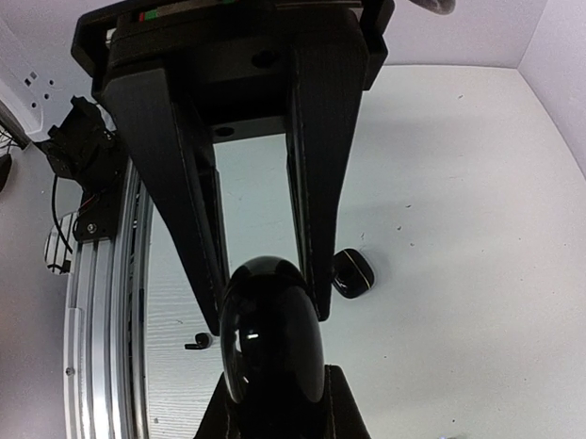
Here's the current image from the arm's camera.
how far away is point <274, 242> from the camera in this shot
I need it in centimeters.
39.0
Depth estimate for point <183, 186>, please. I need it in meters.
0.080
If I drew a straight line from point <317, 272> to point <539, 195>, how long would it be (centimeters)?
48.2
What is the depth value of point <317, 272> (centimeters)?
8.7
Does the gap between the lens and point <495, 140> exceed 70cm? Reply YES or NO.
NO
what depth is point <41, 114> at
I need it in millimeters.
267
